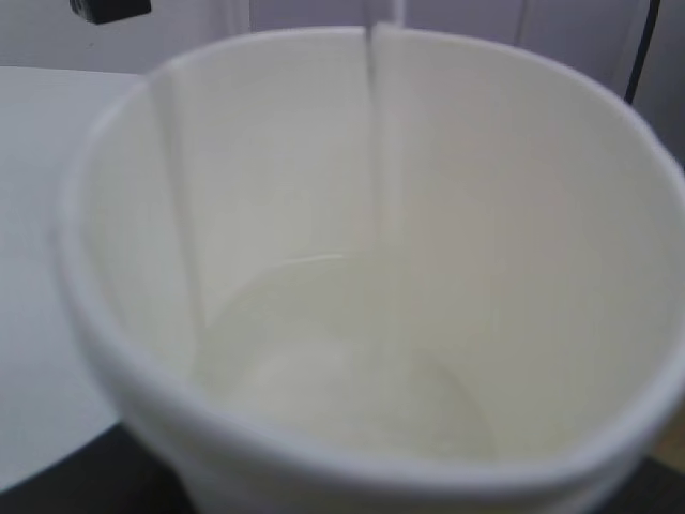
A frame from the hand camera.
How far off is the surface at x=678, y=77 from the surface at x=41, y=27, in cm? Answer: 85.4cm
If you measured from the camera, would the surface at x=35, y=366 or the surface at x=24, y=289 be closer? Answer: The surface at x=35, y=366
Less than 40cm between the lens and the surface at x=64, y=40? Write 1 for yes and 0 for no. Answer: 0
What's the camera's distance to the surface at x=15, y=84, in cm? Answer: 54.6cm
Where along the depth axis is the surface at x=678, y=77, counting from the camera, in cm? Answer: 76.6cm
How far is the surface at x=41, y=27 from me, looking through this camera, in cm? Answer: 63.4cm
